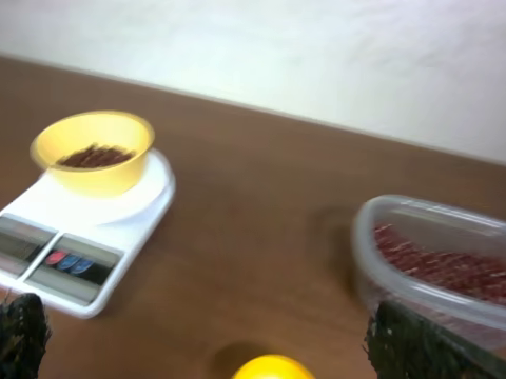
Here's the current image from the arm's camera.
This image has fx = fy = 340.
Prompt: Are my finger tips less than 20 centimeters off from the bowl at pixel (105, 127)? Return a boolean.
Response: False

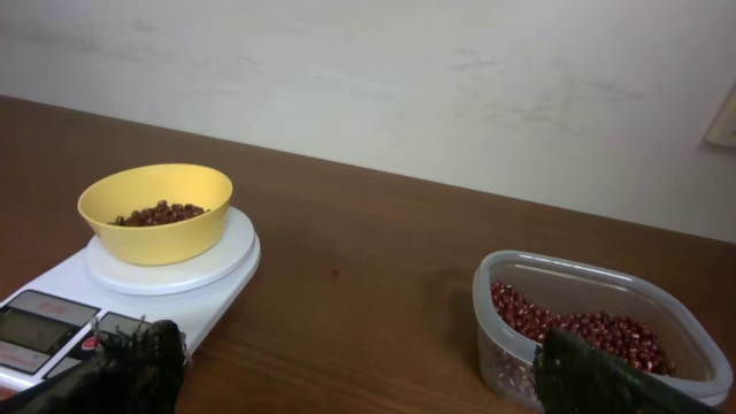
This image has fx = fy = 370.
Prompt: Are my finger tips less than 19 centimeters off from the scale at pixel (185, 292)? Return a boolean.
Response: False

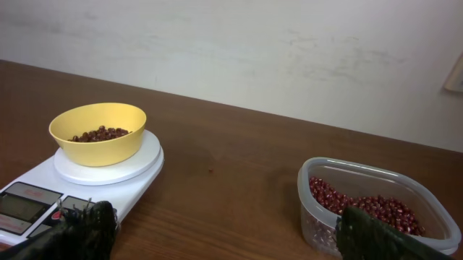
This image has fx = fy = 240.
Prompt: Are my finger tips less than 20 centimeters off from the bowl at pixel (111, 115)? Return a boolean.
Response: False

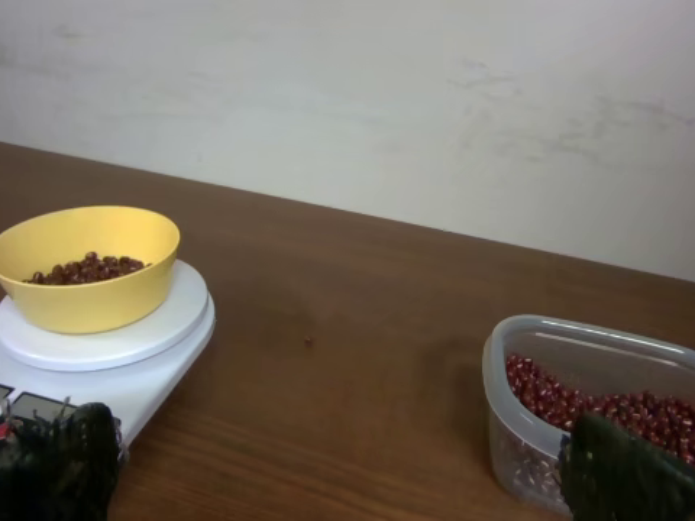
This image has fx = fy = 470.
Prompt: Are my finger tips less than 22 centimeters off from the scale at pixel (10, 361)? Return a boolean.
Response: False

